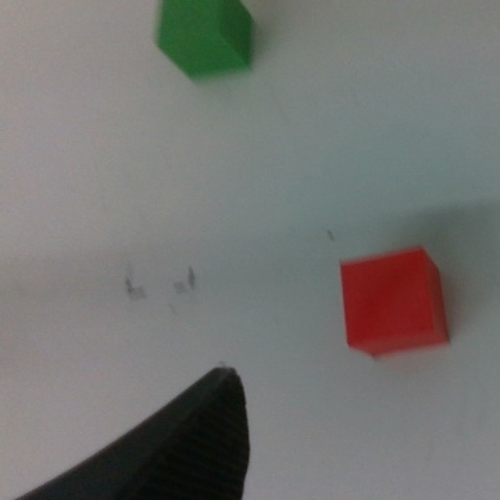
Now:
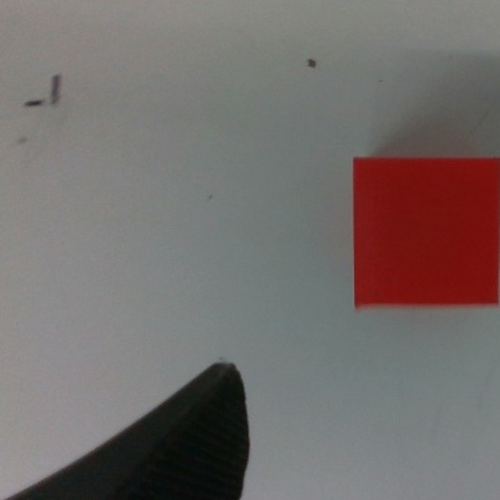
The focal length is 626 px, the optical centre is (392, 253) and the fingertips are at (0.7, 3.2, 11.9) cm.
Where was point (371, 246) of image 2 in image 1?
[353, 308]
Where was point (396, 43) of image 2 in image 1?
[376, 215]
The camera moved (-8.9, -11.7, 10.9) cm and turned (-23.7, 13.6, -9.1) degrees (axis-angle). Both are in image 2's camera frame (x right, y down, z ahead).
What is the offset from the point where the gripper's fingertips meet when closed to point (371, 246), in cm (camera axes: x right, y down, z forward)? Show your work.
In image 1: (353, 308)
Lens distortion: small
With the camera's turn undone = (353, 308) rotated by (23.7, -13.6, 9.1) degrees = (203, 17)
Parallax in y = 17 − 246 = -229 px
Pixels from centre = 17 − 253 = -236 px
Depth = (focal length × move down − pixels from centre × move ahead) ÷ parallax = (626 × (-11.7) − (-236) × 10.9) ÷ (-229) = (-7324.2 − (-2572.4)) ÷ (-229) = -4751.8 ÷ (-229) = 20.8 cm
Right of the camera = (x − centre x) × depth ÷ focal length = (371 − 392) × 20.8 ÷ 626 = -0.7 cm
Down from the camera = (y − centre y) × depth ÷ focal length = (246 − 253) × 20.8 ÷ 626 = -0.2 cm
From the fingertips = (right, down, depth) − fingertips = (-0.7, -0.2, 20.8) − (0.7, 3.2, 11.9) = (-1.4, -3.4, 8.9) cm
Is that point where the fingertips would close? no
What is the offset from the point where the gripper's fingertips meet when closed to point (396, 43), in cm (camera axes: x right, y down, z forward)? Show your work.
In image 1: (376, 215)
Lens distortion: small
With the camera's turn undone = (376, 215) rotated by (23.7, -13.6, 9.1) degrees = (241, -91)
Parallax in x = 241 − 396 = -155 px
Pixels from centre = 241 − 392 = -151 px
Depth = (focal length × move right − pixels from centre × move ahead) ÷ parallax = (626 × (-8.9) − (-151) × 10.9) ÷ (-155) = (-5571.4 − (-1645.9)) ÷ (-155) = -3925.5 ÷ (-155) = 25.3 cm
Right of the camera = (x − centre x) × depth ÷ focal length = (396 − 392) × 25.3 ÷ 626 = 0.2 cm
Down from the camera = (y − centre y) × depth ÷ focal length = (43 − 253) × 25.3 ÷ 626 = -8.5 cm
From the fingertips = (right, down, depth) − fingertips = (0.2, -8.5, 25.3) − (0.7, 3.2, 11.9) = (-0.5, -11.7, 13.4) cm
Is that point where the fingertips would close? no
